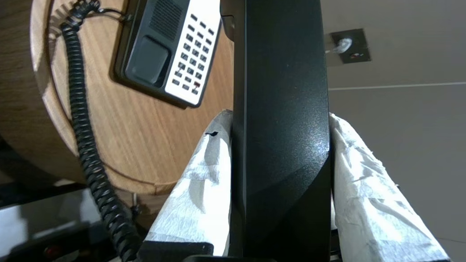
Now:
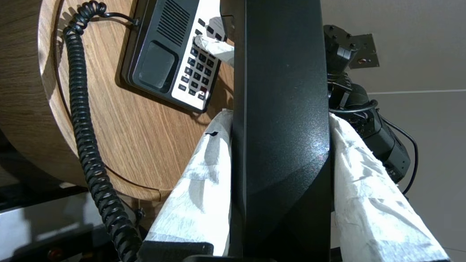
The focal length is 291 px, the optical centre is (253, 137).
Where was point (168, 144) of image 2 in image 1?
[162, 139]
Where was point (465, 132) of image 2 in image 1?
[456, 124]
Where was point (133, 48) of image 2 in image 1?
[126, 43]
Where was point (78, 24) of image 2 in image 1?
[74, 20]
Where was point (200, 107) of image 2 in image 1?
[194, 101]
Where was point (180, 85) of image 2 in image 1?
[173, 79]
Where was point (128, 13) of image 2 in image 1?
[120, 8]
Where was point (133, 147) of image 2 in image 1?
[128, 141]
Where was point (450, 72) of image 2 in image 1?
[441, 65]
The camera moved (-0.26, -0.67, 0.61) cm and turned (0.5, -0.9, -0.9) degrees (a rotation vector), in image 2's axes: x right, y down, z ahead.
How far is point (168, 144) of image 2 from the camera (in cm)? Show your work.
Match in image 1: (162, 139)
Lens distortion: small
Corrected for the turn = (162, 139) rotated by (-0.5, 0.9, 0.9) degrees = (167, 140)
Shift in y = 140 - 144 = -4 px, too small to triangulate
Estimated depth ≈ 45.6 cm
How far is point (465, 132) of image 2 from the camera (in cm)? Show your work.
Match in image 1: (456, 124)
Lens distortion: small
Corrected for the turn = (456, 124) rotated by (-0.5, 0.9, 0.9) degrees = (463, 130)
Shift in x = 463 - 465 = -2 px, too small to triangulate
Estimated depth ≈ 86.9 cm
